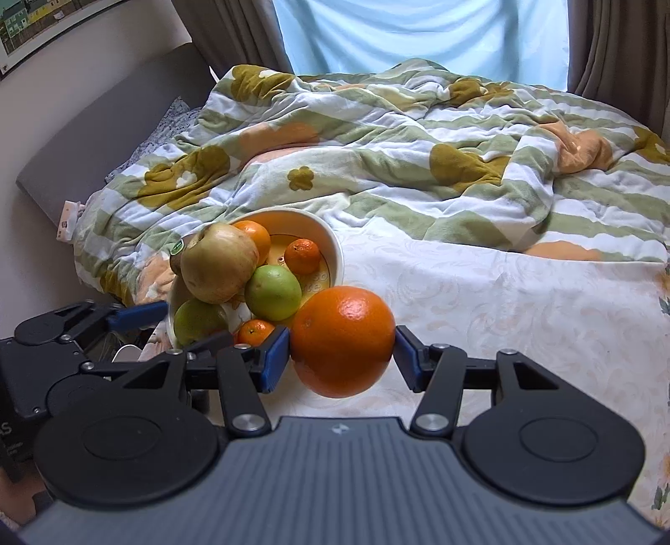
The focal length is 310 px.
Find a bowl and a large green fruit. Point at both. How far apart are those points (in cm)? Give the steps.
Bowl: pixel (289, 222), depth: about 34.6 cm
Large green fruit: pixel (273, 294), depth: about 25.9 cm
Difference in the image plane: about 7.0 cm
Depth difference = 34.6 - 25.9 = 8.7 cm
Distance = sqrt(difference in the image plane^2 + depth difference^2) = sqrt(7.0^2 + 8.7^2) = 11.2 cm
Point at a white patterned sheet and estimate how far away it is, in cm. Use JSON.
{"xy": [594, 322], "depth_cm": 20.7}
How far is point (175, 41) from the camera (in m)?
1.136
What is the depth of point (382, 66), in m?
1.233
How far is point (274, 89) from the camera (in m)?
0.875
